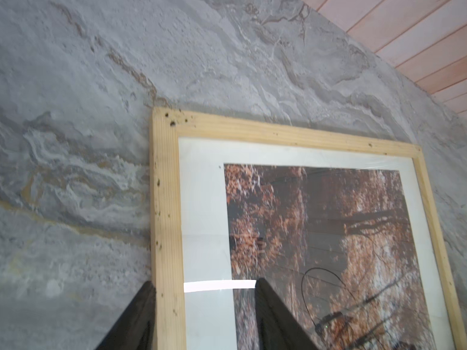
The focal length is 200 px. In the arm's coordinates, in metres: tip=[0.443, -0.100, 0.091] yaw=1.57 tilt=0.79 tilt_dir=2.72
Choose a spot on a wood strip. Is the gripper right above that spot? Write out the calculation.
Wood strip: at (167, 207)
Spot straight below the gripper: (170, 270)
Offset right in the image ~ -0.005 m
Offset up in the image ~ 0.041 m
Image right, in the arm's axes = (cos(yaw), sin(yaw)) = (cos(1.57), sin(1.57)) = (0.001, 1.000)
Image up, in the arm's axes = (-sin(yaw), cos(yaw)) = (-1.000, 0.001)
Move = offset right * image right + offset up * image up = -0.005 * (0.001, 1.000) + 0.041 * (-1.000, 0.001) = (-0.041, -0.005) m
New position = tip + move = (0.443, -0.100) + (-0.041, -0.005) = (0.402, -0.105) m
Length of the move = sqrt((-0.041)**2 + (-0.005)**2) = 0.041 m
Lined up (within 0.02 m)? 0.041 >= 0.02, so no
